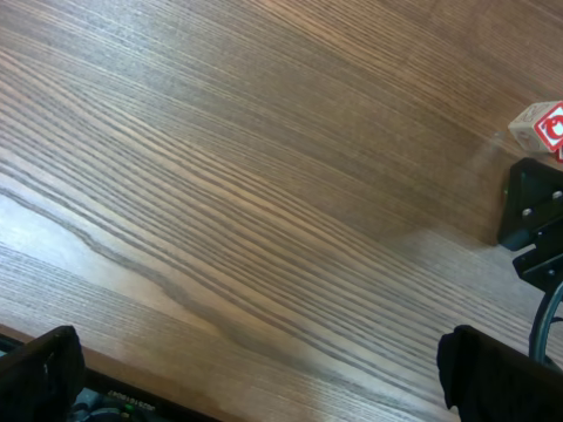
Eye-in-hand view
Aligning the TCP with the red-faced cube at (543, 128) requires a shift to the right.
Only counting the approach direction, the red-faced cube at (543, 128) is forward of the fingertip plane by 22.5 cm.
